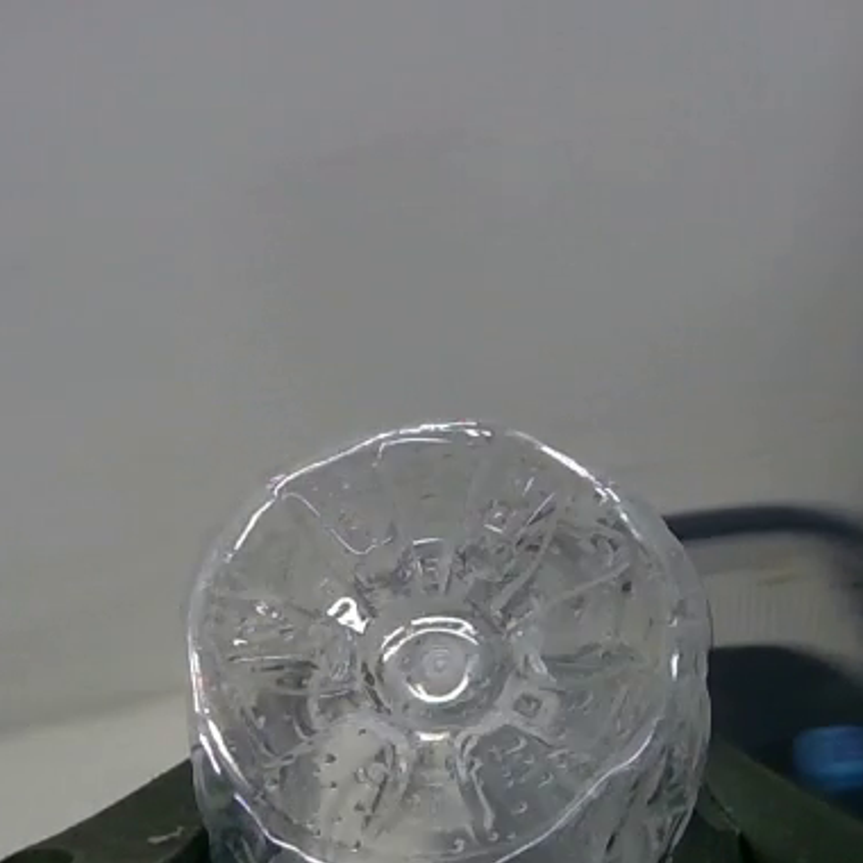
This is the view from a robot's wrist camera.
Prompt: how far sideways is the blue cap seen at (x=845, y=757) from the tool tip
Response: 8.0 in to the right.

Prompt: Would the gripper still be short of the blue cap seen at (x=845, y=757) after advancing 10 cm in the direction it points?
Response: yes

